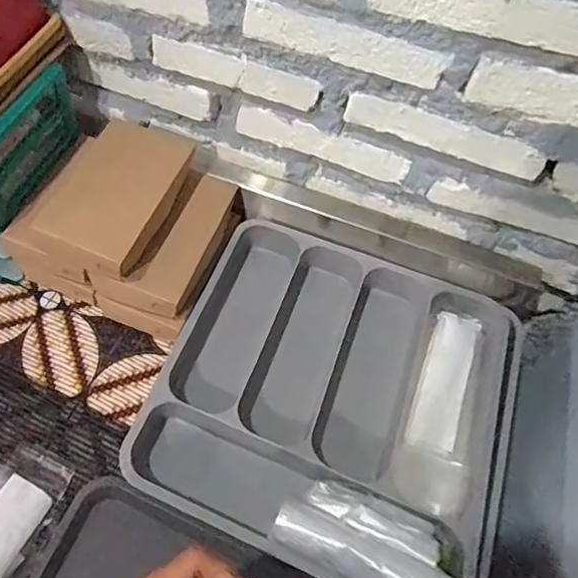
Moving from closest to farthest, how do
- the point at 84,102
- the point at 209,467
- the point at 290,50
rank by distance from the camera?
the point at 290,50
the point at 209,467
the point at 84,102

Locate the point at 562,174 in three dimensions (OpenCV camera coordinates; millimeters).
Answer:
(248, -111, 561)

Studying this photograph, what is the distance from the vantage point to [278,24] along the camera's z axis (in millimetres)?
520

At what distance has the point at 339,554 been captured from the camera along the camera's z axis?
47.9 centimetres

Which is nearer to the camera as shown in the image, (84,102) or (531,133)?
(531,133)

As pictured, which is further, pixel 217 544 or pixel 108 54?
pixel 108 54

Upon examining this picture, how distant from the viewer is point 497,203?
24.21 inches

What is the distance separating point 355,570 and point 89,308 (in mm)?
395

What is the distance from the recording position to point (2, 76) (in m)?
0.512

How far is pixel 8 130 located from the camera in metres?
0.538

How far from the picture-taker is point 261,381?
0.634 metres

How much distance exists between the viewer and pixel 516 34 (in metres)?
0.466

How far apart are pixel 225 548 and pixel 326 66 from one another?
1.530ft

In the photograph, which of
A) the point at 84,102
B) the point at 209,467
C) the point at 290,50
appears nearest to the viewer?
the point at 290,50

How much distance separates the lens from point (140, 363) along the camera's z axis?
63.3cm

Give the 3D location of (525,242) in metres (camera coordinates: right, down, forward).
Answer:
(0.245, -0.054, 0.645)

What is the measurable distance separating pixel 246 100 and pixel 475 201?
0.266 meters

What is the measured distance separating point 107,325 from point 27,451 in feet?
0.531

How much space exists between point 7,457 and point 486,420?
19.14 inches

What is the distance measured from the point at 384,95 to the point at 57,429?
18.98 inches

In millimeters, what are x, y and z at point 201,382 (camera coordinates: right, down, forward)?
(-100, 99, 608)

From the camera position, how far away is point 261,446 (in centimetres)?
56.6
